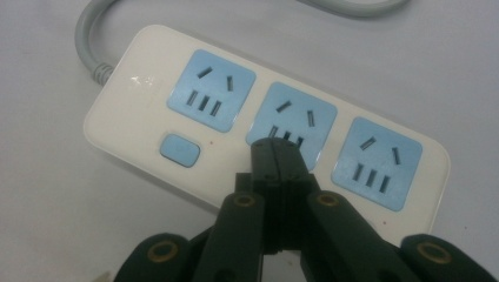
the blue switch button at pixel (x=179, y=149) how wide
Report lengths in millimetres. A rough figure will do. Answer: around 11 mm
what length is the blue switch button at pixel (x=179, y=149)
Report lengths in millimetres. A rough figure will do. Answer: around 18 mm
